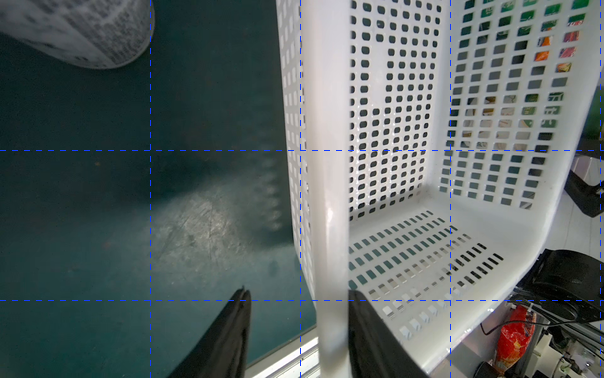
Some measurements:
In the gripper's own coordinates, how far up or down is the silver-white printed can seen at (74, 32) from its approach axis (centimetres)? Up: 9.8 centimeters.
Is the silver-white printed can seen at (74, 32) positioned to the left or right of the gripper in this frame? Left.
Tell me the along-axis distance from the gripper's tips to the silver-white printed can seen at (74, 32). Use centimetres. 2.1 centimeters.
